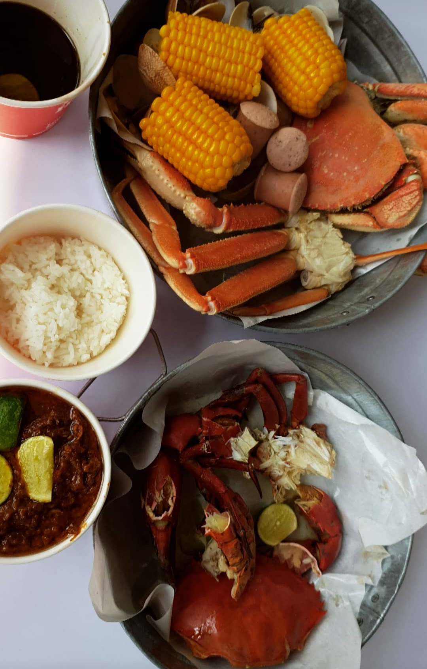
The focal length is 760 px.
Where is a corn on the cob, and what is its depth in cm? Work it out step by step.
Location: (197, 136)
Opposite edges: (156, 98), (239, 173)
Apparent span = √((239 - 156)² + (173 - 98)²) = 112 px
True span ≈ 7.3 cm
Distance from the camera = focal length · true span / apparent span = 760 · 7.3 / 112 = 49.5 cm
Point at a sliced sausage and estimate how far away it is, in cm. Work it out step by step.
Location: (257, 124)
Opposite edges: (251, 101), (263, 147)
Apparent span = √((263 - 251)² + (147 - 101)²) = 48 px
True span ≈ 3.3 cm
Distance from the camera = focal length · true span / apparent span = 760 · 3.3 / 48 = 52.2 cm
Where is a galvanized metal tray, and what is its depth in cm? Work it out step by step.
Location: (346, 394)
Opposite edges: (186, 668), (341, 365)
Apparent span = √((341 - 186)² + (668 - 365)²) = 340 px
True span ≈ 23.1 cm
Distance from the camera = focal length · true span / apparent span = 760 · 23.1 / 340 = 51.6 cm
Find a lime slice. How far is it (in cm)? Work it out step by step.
Location: (37, 467)
Opposite edges: (34, 437), (40, 501)
Apparent span = √((40 - 34)² + (501 - 437)²) = 64 px
True span ≈ 3.9 cm
Distance from the camera = focal length · true span / apparent span = 760 · 3.9 / 64 = 46.3 cm
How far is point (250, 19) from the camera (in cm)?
54.5
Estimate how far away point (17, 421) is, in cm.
46.0
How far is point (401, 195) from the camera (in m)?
0.538
